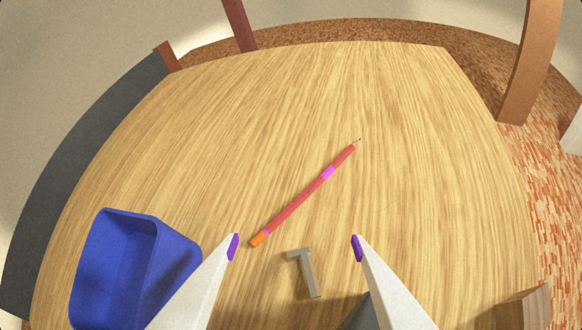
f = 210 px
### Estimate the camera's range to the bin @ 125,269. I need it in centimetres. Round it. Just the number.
17

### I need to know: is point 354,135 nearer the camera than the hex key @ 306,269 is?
No

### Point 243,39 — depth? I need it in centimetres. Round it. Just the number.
148

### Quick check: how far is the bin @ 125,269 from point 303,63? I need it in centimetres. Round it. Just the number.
43

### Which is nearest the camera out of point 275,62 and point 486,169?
point 486,169

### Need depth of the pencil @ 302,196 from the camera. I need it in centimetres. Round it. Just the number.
18

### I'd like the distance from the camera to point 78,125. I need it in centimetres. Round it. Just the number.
34

